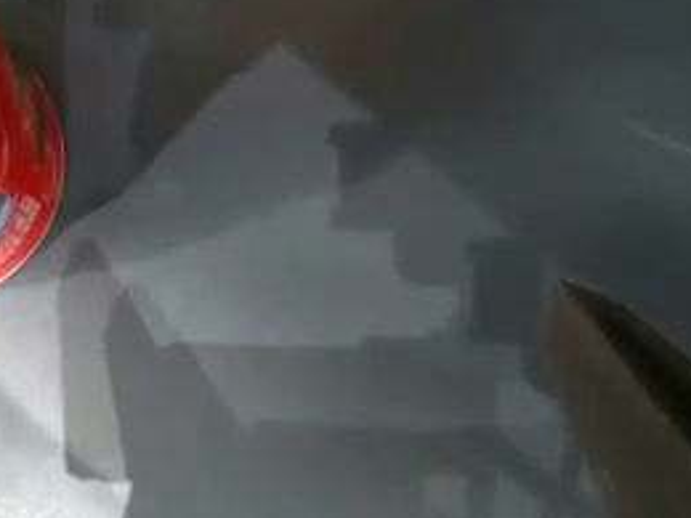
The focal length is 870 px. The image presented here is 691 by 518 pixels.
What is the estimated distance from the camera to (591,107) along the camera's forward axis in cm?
24.1

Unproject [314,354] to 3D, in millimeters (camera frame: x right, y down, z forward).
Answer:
(-8, 24, 217)

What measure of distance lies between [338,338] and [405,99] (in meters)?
0.064

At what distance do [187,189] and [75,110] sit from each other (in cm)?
3.6

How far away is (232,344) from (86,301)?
38 millimetres

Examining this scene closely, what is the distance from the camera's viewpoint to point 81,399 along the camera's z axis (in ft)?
0.675

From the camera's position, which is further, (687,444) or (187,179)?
(187,179)

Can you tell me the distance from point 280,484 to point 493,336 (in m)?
0.064

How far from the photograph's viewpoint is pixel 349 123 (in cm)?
23.0

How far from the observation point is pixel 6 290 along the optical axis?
0.682ft

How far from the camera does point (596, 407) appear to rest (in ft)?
0.380

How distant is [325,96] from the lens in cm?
23.0

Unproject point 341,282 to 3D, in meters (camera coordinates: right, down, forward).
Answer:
(-0.002, 0.006, 0.221)

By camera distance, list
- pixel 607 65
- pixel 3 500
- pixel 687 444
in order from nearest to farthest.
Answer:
pixel 687 444 < pixel 3 500 < pixel 607 65

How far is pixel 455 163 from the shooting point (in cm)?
23.2

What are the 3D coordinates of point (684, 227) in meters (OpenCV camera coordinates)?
(0.081, -0.007, 0.238)

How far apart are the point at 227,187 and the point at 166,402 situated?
0.186 ft

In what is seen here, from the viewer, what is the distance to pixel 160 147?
0.726 feet

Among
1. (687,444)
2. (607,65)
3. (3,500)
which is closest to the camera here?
(687,444)

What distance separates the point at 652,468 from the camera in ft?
0.341

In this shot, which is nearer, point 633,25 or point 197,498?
point 197,498

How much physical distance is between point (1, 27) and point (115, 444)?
11.4cm
